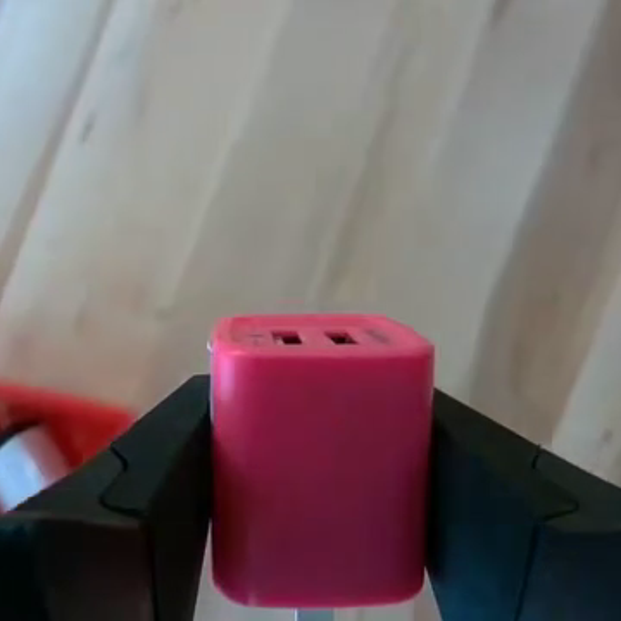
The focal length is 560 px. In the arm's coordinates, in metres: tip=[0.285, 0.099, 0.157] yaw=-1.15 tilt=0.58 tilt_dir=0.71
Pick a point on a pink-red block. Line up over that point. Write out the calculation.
Pink-red block: pixel (321, 457)
Going straight down, the gripper lands at: (303, 412)
Offset right in the image ≈ 0.006 m
Offset up in the image ≈ -0.007 m
Image right, in the arm's axes = (cos(yaw), sin(yaw)) = (cos(-1.15), sin(-1.15)) = (0.408, -0.913)
Image up, in the arm's axes = (-sin(yaw), cos(yaw)) = (0.913, 0.408)
Move = offset right * image right + offset up * image up = 0.006 * (0.408, -0.913) + (-0.007) * (0.913, 0.408) = (-0.004, -0.008) m
Target = tip + move = (0.285, 0.099) + (-0.004, -0.008) = (0.281, 0.091) m
Distance to move = sqrt((-0.004)^2 + (-0.008)^2) = 0.009 m
Lined up to begin with (within 0.02 m)? 0.009 < 0.02, so yes
